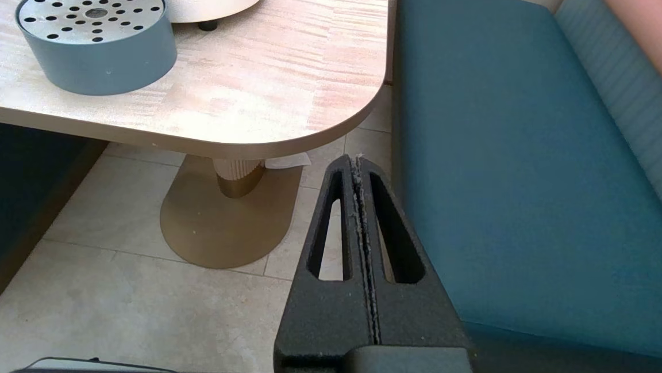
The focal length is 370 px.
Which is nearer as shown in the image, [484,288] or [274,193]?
[484,288]

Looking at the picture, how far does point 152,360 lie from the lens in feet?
2.75

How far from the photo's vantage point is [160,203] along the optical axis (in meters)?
1.08

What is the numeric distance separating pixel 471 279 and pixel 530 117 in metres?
0.49

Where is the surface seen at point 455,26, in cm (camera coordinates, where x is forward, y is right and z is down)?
(112.3, 37.5, -48.3)

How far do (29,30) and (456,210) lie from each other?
646 millimetres

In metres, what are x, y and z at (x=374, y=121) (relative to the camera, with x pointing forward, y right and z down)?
(1.405, 0.162, -0.244)

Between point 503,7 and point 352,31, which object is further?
point 503,7

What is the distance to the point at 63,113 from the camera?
297 mm

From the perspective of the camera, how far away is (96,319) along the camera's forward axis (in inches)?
34.31

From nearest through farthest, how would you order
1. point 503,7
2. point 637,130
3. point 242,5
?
point 242,5, point 637,130, point 503,7

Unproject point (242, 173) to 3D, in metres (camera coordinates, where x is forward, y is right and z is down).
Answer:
(1.063, -0.257, -0.037)

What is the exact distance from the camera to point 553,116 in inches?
35.54

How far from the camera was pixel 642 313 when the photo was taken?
2.039 ft

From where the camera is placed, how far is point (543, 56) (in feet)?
3.49

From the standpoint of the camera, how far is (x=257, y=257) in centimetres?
101.0

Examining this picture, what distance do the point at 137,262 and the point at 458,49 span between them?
3.457 feet

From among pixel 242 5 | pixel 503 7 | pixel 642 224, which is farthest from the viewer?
pixel 503 7

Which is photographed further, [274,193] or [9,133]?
[274,193]

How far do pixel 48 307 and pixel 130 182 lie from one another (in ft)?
1.31

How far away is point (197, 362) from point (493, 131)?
85.8cm

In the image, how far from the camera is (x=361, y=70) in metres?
0.39

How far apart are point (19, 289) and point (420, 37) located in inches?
49.33
